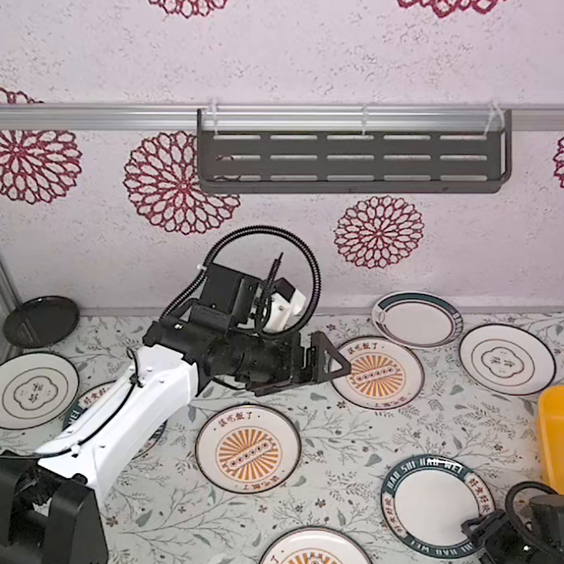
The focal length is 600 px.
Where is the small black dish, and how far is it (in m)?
(43, 322), 1.216 m
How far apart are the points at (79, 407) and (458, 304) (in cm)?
79.5
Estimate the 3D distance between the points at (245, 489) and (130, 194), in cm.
56.1
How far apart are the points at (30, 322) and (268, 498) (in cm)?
67.3
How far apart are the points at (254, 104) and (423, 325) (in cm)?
53.9
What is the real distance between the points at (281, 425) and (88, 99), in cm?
61.0
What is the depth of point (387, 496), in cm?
96.4
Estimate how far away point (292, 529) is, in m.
0.931
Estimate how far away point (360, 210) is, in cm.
112.4
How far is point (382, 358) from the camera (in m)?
1.165
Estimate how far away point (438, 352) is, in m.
1.184
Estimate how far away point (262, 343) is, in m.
0.747
